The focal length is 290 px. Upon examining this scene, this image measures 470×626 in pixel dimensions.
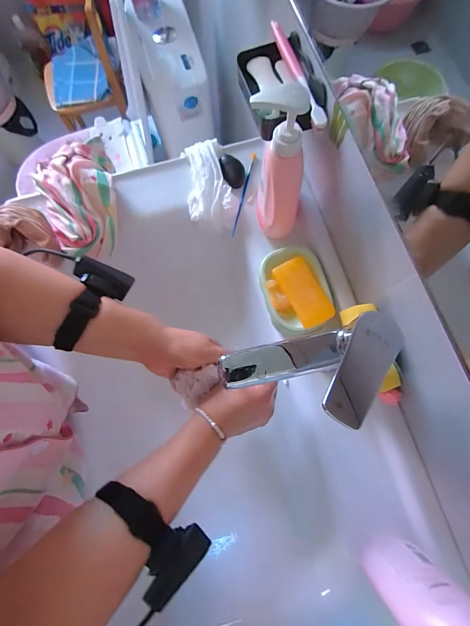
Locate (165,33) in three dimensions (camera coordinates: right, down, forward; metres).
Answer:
(-0.177, -0.717, 0.748)

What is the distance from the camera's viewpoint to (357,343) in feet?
0.818

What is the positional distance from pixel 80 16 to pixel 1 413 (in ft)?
7.202

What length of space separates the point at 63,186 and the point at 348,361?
476 mm

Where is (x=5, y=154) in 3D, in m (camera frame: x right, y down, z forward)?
(-1.205, -0.833, 1.533)

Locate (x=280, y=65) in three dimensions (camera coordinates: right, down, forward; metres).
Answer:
(0.064, -0.348, 0.410)

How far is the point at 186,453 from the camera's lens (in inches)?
12.82

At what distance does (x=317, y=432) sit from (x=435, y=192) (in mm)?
386

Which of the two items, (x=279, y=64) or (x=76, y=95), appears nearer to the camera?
(x=279, y=64)

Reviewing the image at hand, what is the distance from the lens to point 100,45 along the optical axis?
46.79 inches

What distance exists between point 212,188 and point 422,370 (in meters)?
0.405

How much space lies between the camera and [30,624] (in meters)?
0.207

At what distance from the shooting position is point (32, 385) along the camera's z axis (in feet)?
0.945

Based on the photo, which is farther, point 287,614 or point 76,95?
point 76,95

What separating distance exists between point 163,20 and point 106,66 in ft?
2.299

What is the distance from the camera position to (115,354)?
360 mm

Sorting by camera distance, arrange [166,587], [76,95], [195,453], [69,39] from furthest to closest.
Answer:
[69,39] → [76,95] → [195,453] → [166,587]

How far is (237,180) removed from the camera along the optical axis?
1.660 feet

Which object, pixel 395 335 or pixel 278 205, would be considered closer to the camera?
pixel 395 335

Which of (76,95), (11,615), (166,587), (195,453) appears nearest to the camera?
(11,615)

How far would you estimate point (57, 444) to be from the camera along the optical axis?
0.304 metres

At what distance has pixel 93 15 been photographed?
1.066 meters

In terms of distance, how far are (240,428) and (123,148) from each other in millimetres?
1149
